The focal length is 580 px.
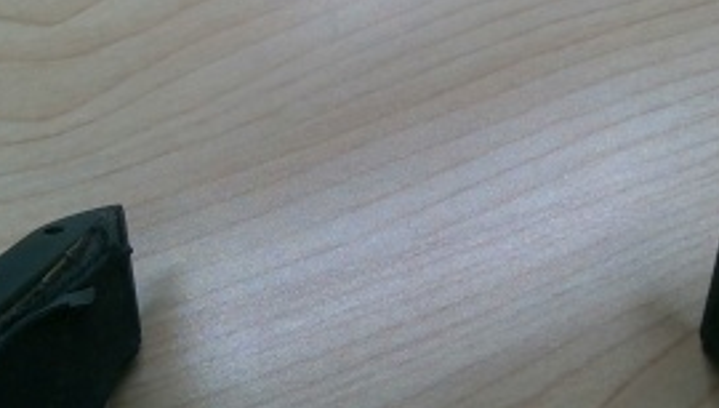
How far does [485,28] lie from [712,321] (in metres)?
0.071

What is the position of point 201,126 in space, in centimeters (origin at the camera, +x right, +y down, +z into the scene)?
(-3.1, -1.5, 11.3)

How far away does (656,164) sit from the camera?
0.357 ft

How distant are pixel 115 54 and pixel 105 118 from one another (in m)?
0.016

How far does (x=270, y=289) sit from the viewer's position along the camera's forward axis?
98mm

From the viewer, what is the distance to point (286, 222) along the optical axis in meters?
0.104

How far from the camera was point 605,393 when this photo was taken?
0.298 ft

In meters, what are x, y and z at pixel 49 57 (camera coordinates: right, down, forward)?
(-0.065, -0.031, 0.120)

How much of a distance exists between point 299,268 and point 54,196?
0.048m

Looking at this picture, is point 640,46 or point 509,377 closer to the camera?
point 509,377

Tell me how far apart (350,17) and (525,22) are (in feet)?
0.123

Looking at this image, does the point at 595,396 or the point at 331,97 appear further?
the point at 331,97

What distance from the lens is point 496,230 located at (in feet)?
0.338

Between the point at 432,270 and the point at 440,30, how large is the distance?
5.4cm

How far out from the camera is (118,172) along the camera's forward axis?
108mm

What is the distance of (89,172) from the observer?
0.356 ft

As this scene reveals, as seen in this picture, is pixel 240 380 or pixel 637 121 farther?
pixel 637 121

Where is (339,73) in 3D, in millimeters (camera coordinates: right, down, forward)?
(-4, -27, 118)

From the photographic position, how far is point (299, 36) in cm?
12.3

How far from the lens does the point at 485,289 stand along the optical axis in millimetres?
98

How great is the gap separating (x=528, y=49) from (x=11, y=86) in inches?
4.19
